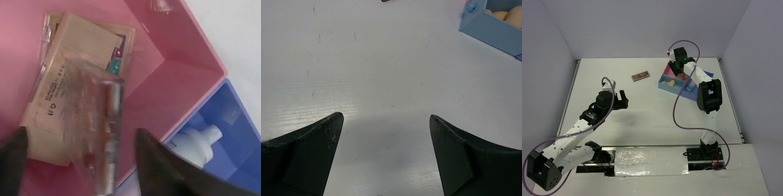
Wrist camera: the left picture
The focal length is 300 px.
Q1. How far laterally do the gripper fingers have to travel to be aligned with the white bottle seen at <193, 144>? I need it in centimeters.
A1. Around 9.0 cm to the right.

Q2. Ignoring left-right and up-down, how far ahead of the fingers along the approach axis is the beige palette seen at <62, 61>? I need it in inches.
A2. 2.6 in in the pointing direction.

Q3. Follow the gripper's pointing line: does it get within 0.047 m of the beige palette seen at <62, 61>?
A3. yes

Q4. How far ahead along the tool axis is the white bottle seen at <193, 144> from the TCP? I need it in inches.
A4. Around 1.9 in forward.

